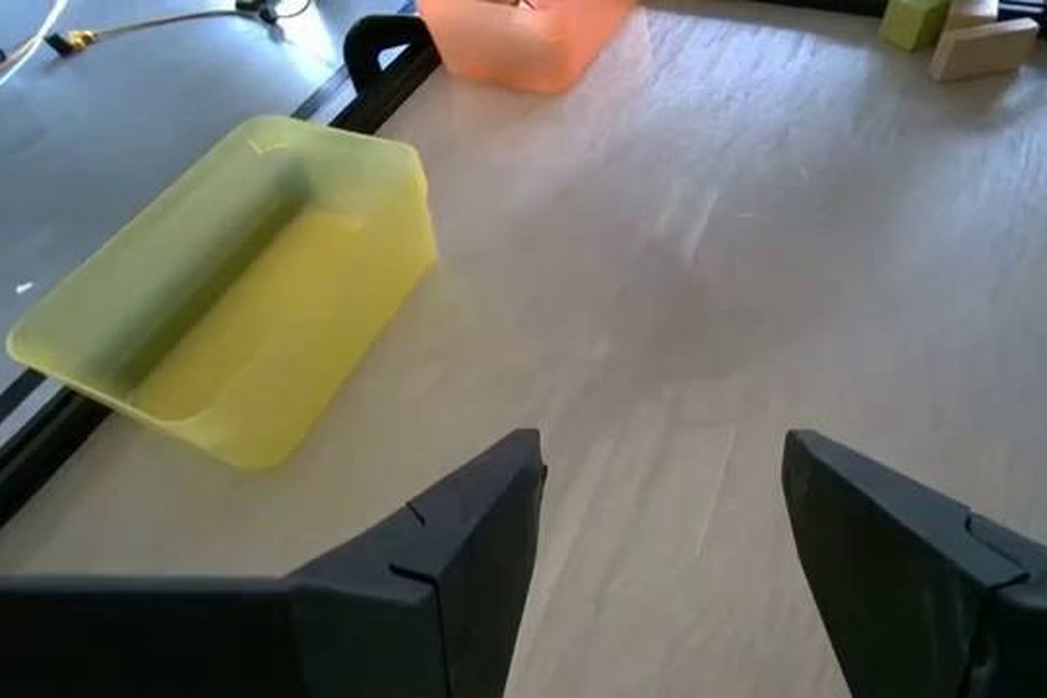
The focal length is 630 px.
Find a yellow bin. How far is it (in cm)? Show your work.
Position in the image: (210, 326)
Edges: (150, 206), (357, 359)
Apparent size = √((357 − 150)² + (359 − 206)²) = 257 px
Physical size ≈ 13.7 cm
Distance = focal length × physical size ÷ apparent size = 630 × 13.7 ÷ 257 = 33.6 cm
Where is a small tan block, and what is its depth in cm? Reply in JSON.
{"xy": [985, 49], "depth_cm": 42.2}
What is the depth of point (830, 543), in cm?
8.7
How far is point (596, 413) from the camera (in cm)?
31.3
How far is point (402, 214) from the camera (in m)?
0.34
